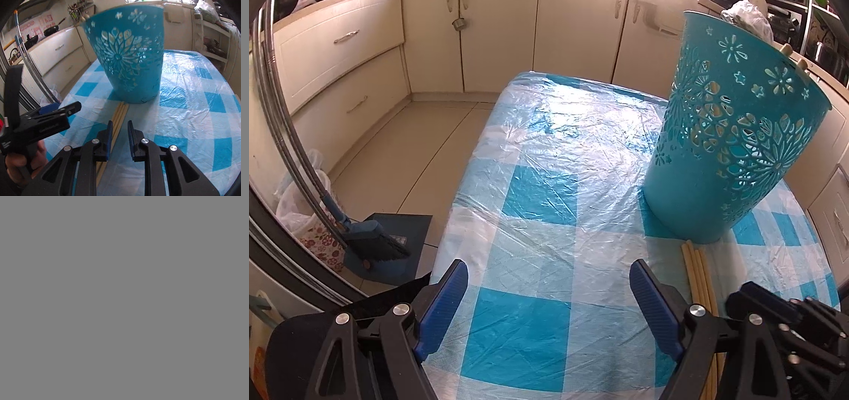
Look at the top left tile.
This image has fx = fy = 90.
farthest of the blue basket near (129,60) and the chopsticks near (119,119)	chopsticks
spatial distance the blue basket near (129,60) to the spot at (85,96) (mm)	163
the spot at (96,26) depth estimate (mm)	75
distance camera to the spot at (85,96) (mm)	227
